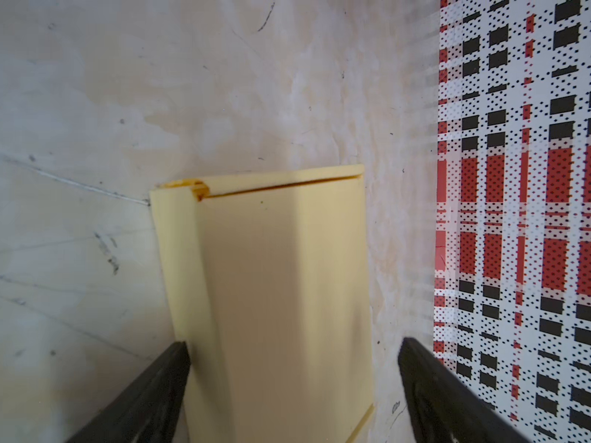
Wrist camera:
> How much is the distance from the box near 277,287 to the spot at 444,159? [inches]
~17.6 inches
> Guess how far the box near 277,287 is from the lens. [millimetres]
~100 millimetres
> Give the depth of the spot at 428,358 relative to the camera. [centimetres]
~7.8 centimetres
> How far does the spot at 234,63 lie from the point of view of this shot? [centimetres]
~12.7 centimetres
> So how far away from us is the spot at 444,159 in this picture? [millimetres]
~436 millimetres
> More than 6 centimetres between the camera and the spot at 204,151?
yes
